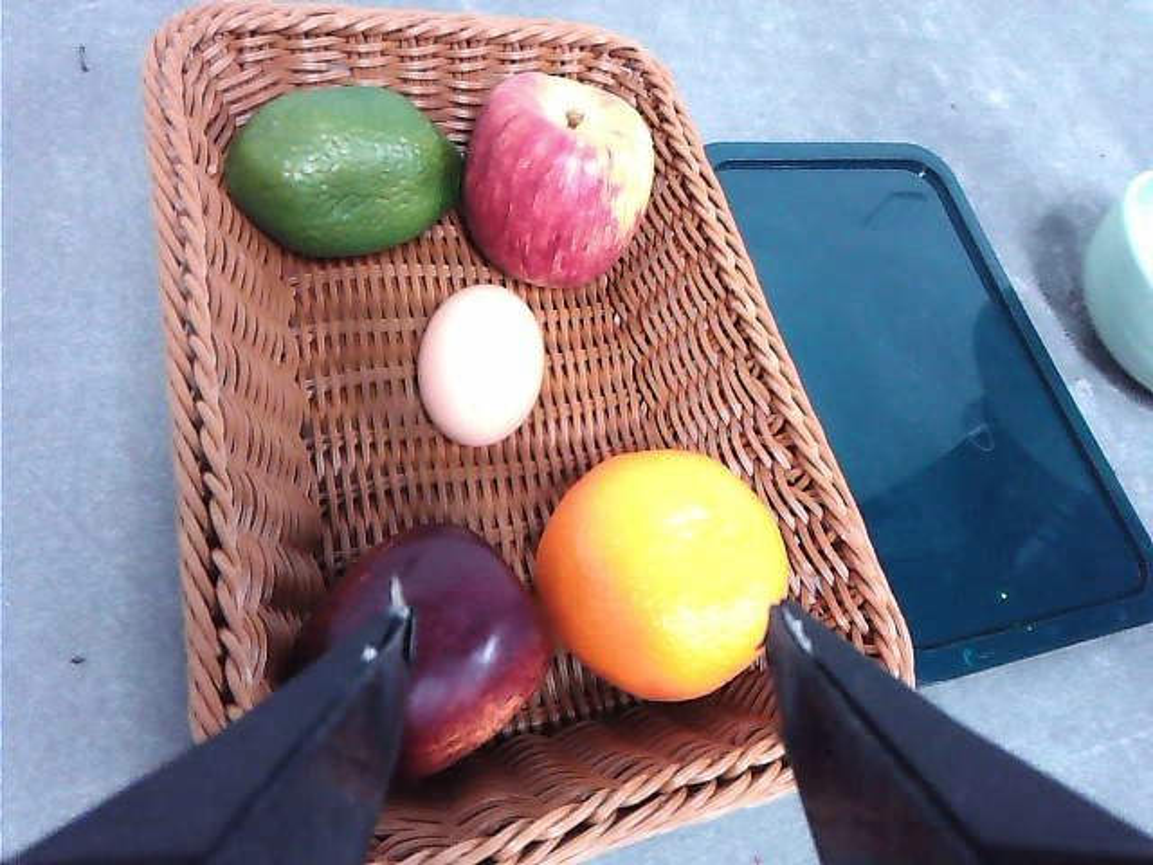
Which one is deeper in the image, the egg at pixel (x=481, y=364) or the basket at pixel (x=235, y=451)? I think the egg.
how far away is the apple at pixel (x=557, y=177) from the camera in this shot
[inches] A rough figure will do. 11 inches, roughly.
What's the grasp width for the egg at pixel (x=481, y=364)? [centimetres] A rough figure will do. I'd say 4 centimetres.
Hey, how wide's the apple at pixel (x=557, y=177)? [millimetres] Something like 68 millimetres.
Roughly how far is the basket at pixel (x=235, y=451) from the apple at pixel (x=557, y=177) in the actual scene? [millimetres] roughly 139 millimetres
